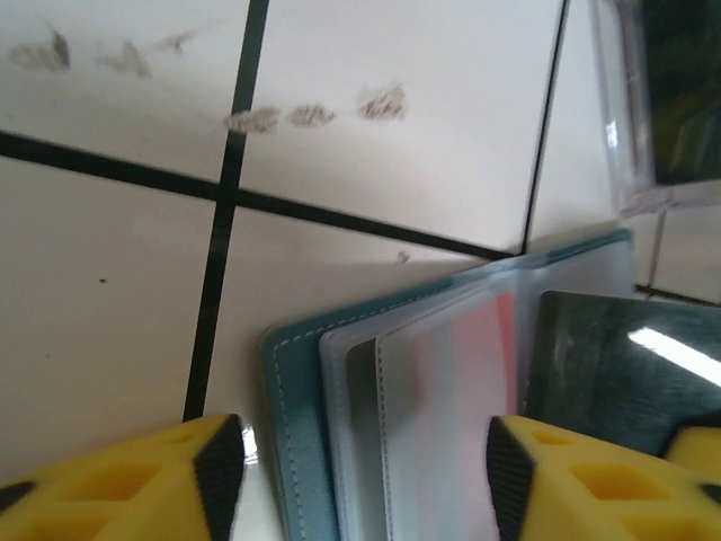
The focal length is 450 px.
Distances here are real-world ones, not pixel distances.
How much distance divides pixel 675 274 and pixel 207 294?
0.229 metres

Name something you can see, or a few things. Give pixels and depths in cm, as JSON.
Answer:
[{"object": "dark card", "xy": [608, 372], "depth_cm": 12.7}, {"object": "red card", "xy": [496, 349], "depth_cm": 12.6}]

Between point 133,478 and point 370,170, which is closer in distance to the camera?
point 133,478

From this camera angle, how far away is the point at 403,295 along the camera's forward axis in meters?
0.115

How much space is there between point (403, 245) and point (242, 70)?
56mm

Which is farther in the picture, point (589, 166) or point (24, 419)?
point (589, 166)

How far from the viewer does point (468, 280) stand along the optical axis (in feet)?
0.414

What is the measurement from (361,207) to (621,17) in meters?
0.138

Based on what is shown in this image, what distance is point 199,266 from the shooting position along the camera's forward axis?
8.8 centimetres

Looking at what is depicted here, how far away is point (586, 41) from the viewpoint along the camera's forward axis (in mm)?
155

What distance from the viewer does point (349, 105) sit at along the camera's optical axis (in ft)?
0.341

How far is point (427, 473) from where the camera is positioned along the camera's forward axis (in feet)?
0.376

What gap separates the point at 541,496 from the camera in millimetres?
66

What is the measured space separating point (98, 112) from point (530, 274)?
0.388 feet

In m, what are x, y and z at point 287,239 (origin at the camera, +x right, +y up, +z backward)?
(-0.016, 0.007, -0.099)

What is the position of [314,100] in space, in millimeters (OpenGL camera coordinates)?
(-10, 38, -99)

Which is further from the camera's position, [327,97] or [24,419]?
[327,97]

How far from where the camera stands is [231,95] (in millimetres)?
88
